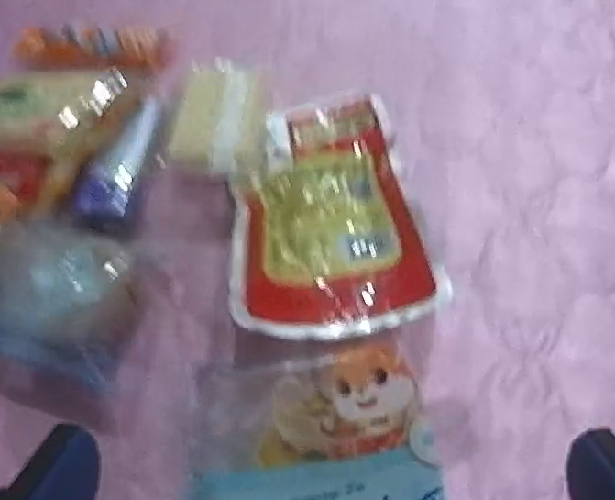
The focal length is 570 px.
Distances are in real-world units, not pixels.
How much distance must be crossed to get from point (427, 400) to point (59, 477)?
0.143 metres

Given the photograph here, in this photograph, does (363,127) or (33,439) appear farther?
(363,127)

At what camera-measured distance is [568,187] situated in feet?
0.851

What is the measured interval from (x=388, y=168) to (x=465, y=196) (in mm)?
41

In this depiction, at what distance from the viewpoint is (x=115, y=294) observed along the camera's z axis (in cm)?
20.4

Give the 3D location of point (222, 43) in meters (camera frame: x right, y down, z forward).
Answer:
(-0.054, -0.128, 0.330)

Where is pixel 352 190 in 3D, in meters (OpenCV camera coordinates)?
(0.019, -0.025, 0.237)

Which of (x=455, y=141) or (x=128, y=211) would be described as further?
(x=455, y=141)

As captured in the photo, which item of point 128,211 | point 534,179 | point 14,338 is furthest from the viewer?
point 534,179

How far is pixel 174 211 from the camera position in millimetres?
252

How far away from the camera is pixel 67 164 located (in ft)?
0.807

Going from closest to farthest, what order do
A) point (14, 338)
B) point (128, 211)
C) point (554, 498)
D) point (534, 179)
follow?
point (554, 498), point (14, 338), point (128, 211), point (534, 179)

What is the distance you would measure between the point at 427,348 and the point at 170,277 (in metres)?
0.109

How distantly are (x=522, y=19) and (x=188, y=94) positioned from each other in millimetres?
238

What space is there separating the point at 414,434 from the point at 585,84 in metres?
0.263

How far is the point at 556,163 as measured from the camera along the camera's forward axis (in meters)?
0.269

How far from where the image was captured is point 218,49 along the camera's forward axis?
32.7cm

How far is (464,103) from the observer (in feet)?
0.969

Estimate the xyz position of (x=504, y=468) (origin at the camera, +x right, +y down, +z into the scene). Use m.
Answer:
(0.070, 0.078, 0.182)

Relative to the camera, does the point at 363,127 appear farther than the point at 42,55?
No

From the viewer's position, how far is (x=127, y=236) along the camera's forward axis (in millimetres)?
241

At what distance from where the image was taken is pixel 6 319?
0.649 feet

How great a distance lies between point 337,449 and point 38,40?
30.0 cm
